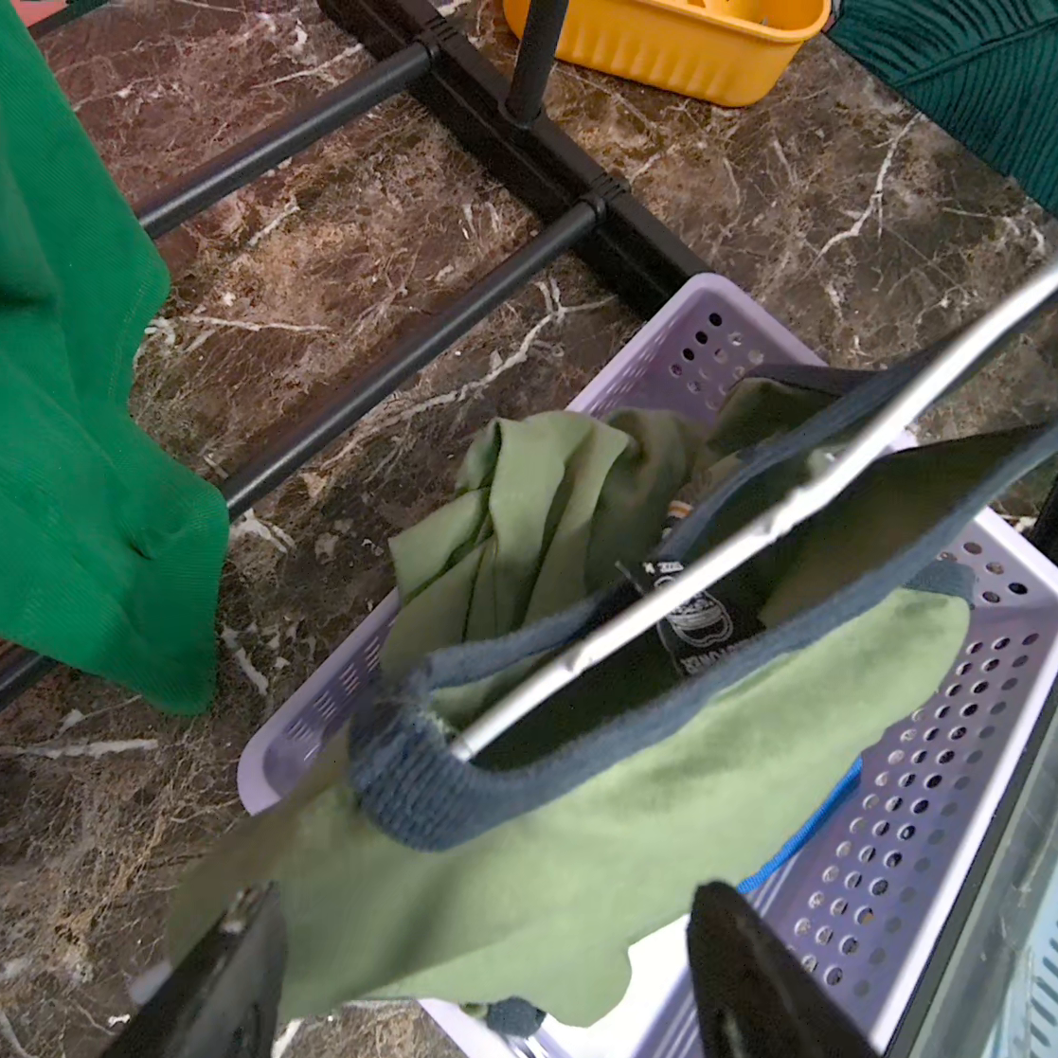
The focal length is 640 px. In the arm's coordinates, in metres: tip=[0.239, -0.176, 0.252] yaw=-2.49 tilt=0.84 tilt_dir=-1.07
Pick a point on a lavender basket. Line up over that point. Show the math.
Lavender basket: at (856, 902)
Where the gripper would land: (403, 837)
Gap right in the picture ≈ 0.209 m
Gap up in the picture ≈ -0.027 m
Picture right, in the arm's axes = (cos(yaw), sin(yaw)) = (cos(-2.49), sin(-2.49)) = (-0.795, -0.606)
Picture up, in the arm's axes = (-sin(yaw), cos(yaw)) = (0.606, -0.795)
Move = gap right * picture right + gap up * picture up = 0.209 * (-0.795, -0.606) + (-0.027) * (0.606, -0.795) = (-0.183, -0.105) m
Goal = tip + move = (0.239, -0.176) + (-0.183, -0.105) = (0.056, -0.281) m
Length of the move = sqrt((-0.183)^2 + (-0.105)^2) = 0.211 m
Already lined up (within 0.02 m)? 0.211 >= 0.02, so no
